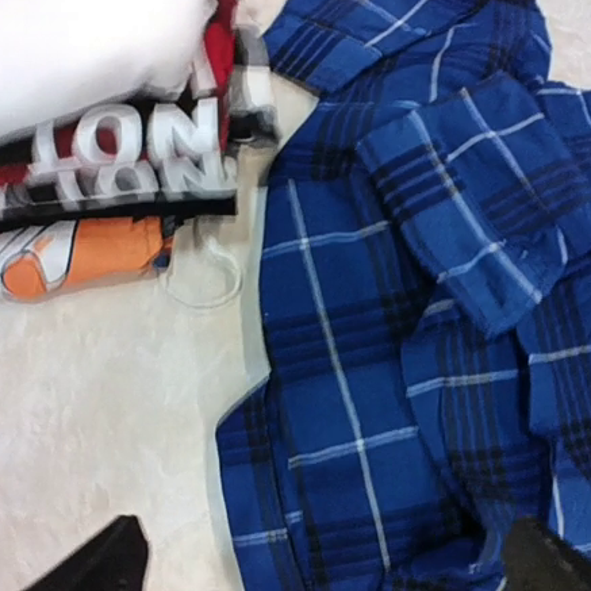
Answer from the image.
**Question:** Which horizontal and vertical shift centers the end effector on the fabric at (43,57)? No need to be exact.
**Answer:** Left 12 centimetres / up 12 centimetres.

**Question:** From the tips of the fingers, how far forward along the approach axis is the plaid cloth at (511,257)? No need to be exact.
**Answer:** 18 centimetres.

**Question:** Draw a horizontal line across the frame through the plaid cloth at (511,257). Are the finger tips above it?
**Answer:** No.

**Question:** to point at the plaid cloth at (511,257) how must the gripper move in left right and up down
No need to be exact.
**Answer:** Right 11 centimetres / up 1 centimetre.

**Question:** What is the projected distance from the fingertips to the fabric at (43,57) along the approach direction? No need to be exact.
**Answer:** 13 centimetres.

